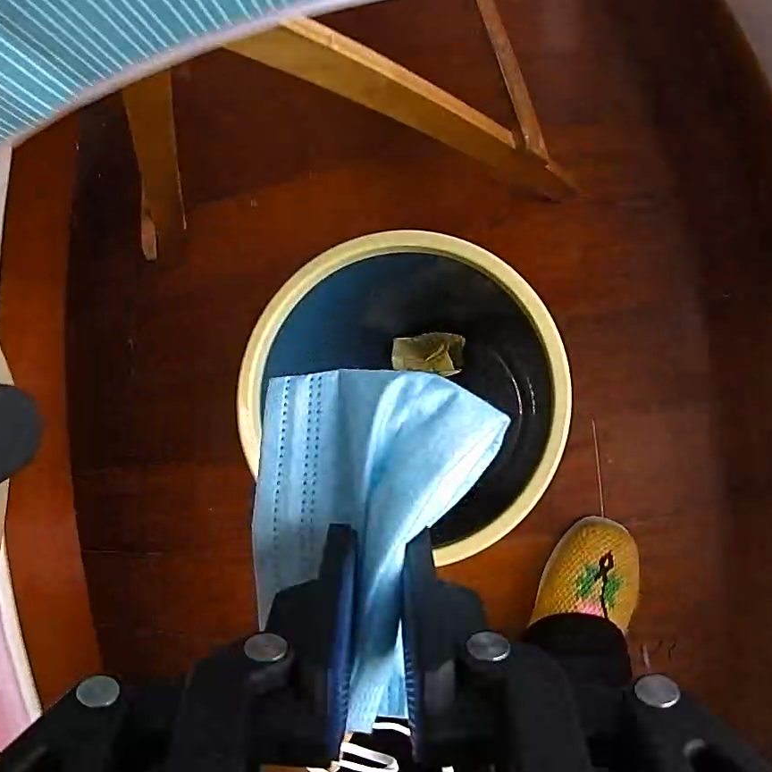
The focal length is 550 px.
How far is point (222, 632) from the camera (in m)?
0.680
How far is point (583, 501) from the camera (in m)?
0.589
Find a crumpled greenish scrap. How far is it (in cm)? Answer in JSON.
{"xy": [428, 352], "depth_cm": 58.8}
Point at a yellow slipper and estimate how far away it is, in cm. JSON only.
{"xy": [591, 566], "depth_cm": 52.5}
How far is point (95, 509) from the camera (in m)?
0.735
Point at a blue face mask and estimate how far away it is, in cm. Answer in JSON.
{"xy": [368, 446], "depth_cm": 12.7}
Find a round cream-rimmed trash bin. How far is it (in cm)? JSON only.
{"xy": [252, 365], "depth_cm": 40.8}
